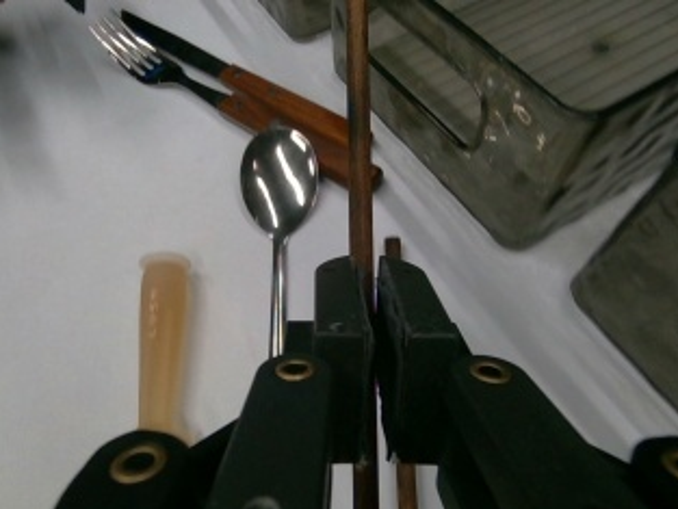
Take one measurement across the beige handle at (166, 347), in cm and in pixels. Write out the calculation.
Physical span ≈ 1.5 cm
Endpoints: (141, 347), (182, 347)
Span in pixels = 182 − 141 = 41 px
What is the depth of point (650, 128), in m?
0.158
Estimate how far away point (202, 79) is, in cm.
27.2
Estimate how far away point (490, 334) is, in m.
0.181
